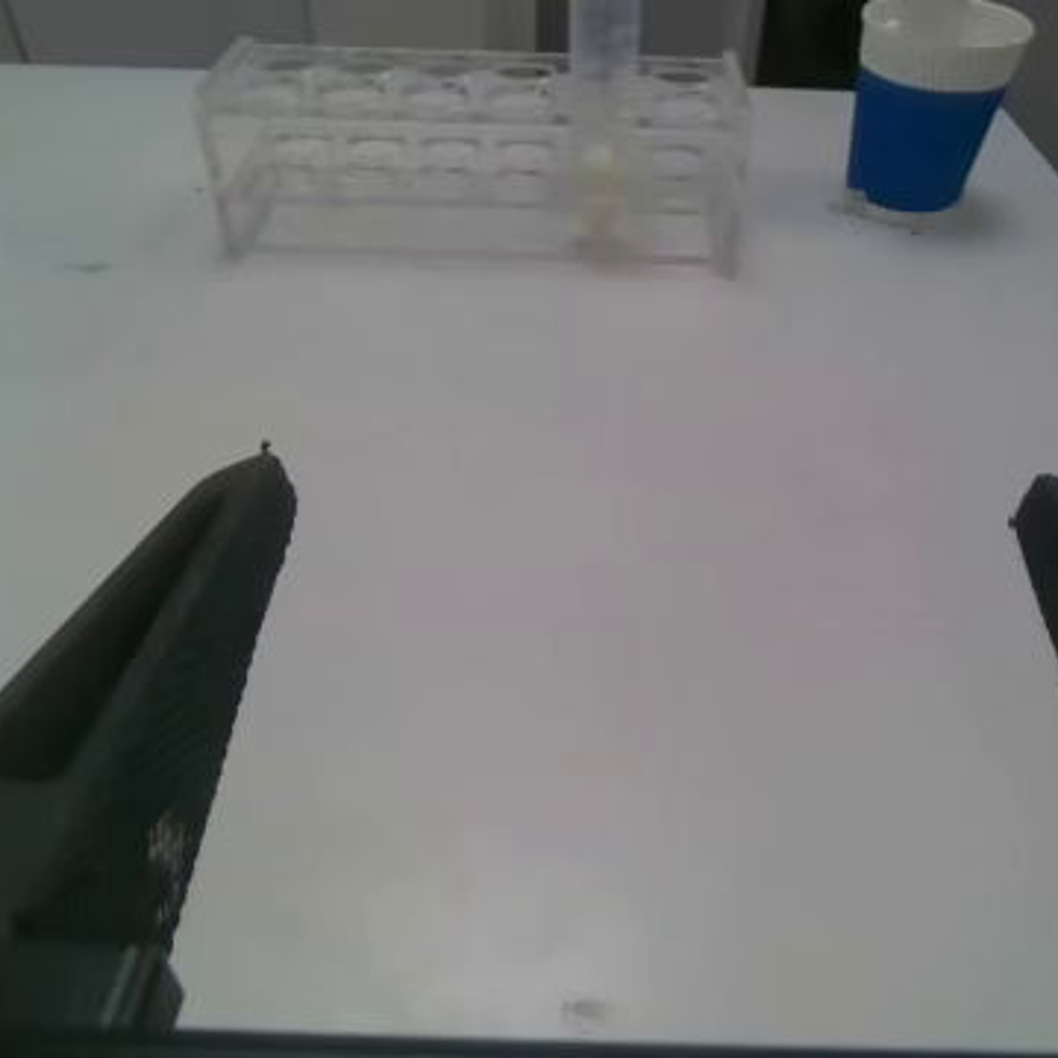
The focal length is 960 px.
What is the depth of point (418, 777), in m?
0.253
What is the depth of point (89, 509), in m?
0.320
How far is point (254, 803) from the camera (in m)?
0.247
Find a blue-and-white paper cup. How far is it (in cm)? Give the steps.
Pixel: (944, 45)
Opposite edges: (855, 102), (992, 116)
Size in the image = √((992 − 855)² + (116 − 102)²) = 138 px
Physical size ≈ 6.4 cm
Distance from the camera = focal length × physical size / size in the image = 960 × 6.4 / 138 = 44.5 cm
